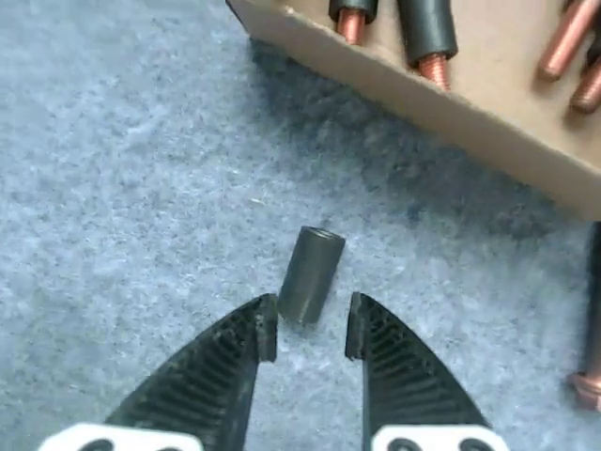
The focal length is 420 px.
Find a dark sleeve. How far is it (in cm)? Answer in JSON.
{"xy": [310, 274], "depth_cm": 15.6}
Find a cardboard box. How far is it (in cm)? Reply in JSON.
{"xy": [440, 108], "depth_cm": 12.8}
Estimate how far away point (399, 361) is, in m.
0.10
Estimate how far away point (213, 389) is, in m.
0.09
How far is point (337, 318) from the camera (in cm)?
17.0
